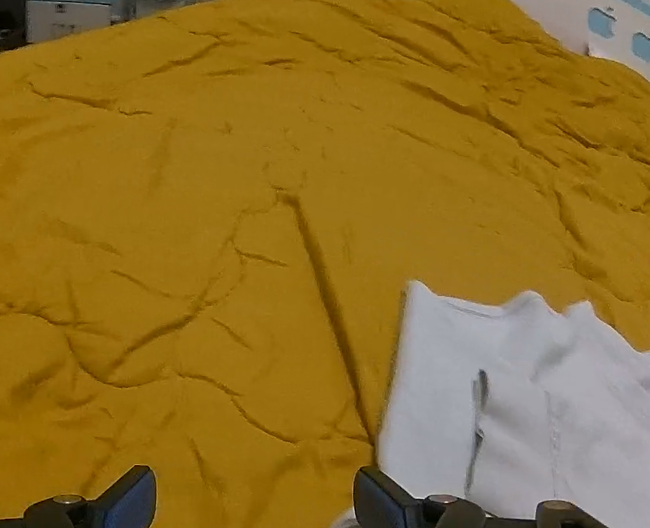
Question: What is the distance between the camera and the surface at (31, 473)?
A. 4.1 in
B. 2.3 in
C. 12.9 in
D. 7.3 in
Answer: D. 7.3 in

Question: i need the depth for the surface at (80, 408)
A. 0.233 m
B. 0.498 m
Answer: A. 0.233 m

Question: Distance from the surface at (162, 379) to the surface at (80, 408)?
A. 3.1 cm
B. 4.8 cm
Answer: B. 4.8 cm

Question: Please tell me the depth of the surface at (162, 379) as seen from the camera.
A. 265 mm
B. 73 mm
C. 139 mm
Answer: A. 265 mm

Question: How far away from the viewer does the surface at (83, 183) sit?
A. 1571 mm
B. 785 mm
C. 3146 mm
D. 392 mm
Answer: D. 392 mm

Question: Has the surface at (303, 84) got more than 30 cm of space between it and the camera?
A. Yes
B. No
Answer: A. Yes

